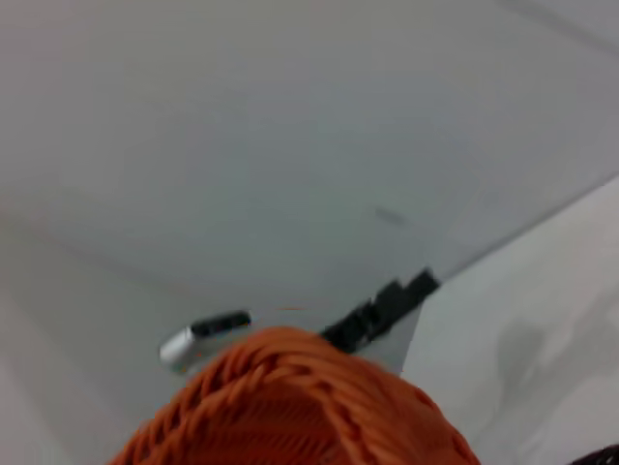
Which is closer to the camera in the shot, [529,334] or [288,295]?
[529,334]

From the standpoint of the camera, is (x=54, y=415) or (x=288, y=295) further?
(x=288, y=295)

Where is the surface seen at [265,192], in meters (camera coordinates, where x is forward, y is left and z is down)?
(0.769, 0.067, -0.055)

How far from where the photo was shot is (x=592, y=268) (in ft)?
1.72

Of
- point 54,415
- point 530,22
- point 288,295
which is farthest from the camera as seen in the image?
point 288,295

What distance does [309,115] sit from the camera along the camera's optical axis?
0.65 metres

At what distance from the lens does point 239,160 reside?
2.399ft

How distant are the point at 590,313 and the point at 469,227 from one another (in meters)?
0.26

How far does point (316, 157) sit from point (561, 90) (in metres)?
0.28

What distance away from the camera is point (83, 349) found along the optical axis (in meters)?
0.78

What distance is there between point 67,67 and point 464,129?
0.45 metres

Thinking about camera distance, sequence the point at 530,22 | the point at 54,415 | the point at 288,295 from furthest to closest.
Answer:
the point at 288,295 → the point at 54,415 → the point at 530,22

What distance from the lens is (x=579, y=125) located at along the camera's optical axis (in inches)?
21.37

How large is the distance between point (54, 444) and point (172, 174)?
349 millimetres

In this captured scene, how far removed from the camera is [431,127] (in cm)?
61.8

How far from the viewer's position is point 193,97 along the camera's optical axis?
0.67m

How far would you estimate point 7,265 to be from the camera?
31.64 inches

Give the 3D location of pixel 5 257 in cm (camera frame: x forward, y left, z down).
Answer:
(81.2, 42.7, 3.2)

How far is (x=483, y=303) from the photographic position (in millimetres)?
707

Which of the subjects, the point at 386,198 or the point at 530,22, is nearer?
the point at 530,22

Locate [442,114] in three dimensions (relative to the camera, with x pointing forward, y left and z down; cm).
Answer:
(59.8, -12.9, -12.1)

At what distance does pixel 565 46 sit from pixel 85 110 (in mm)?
537

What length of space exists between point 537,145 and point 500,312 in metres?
0.19
